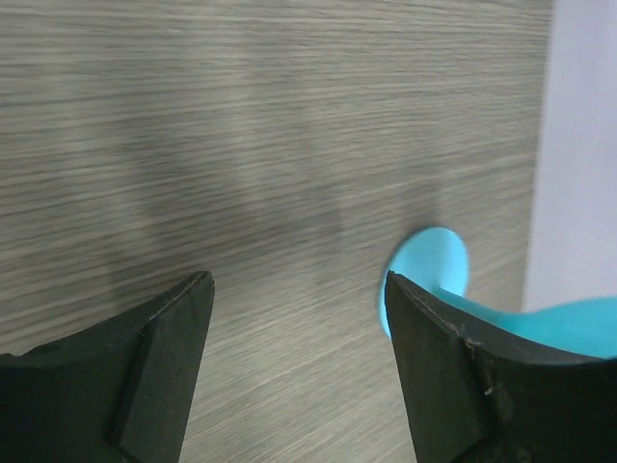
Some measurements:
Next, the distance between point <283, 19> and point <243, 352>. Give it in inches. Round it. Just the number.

6

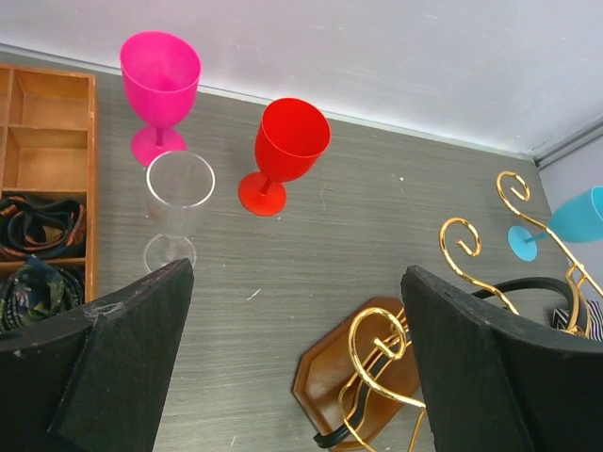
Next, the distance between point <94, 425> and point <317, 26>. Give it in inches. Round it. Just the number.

22

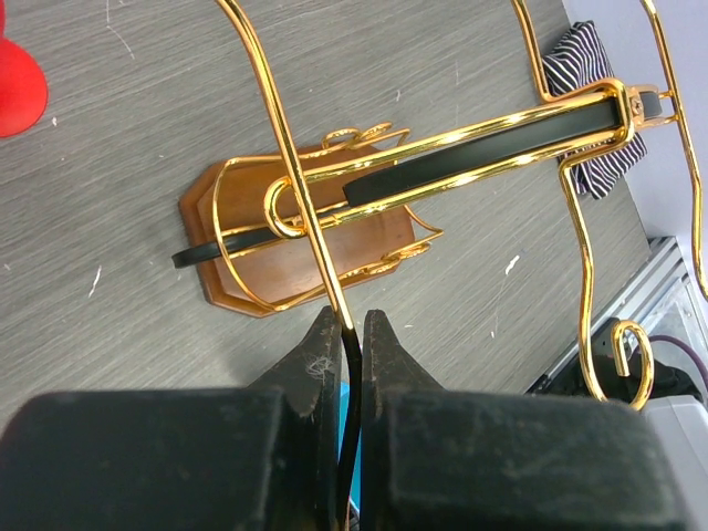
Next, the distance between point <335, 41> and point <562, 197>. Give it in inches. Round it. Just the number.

14

